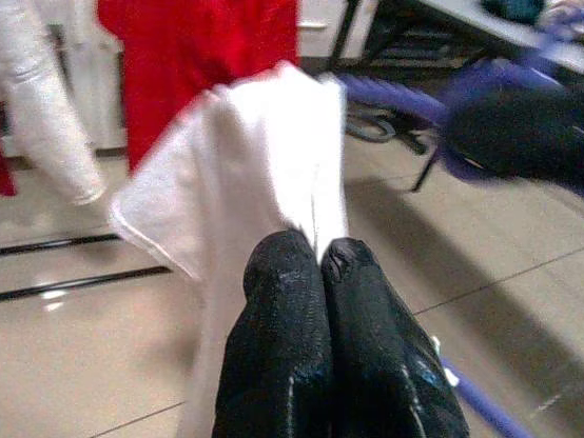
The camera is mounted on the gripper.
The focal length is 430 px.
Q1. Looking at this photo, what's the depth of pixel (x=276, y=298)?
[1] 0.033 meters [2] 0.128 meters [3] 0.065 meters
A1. 3

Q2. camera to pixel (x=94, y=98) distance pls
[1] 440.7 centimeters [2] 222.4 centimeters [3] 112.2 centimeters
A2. 3

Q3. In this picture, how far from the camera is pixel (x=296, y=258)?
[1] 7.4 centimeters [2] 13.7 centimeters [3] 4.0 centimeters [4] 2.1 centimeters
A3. 1

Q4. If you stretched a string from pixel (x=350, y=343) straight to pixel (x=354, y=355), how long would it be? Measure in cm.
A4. 0.2 centimeters

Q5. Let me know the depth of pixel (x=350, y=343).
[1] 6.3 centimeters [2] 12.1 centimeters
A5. 1

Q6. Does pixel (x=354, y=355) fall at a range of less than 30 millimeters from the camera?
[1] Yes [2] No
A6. 2

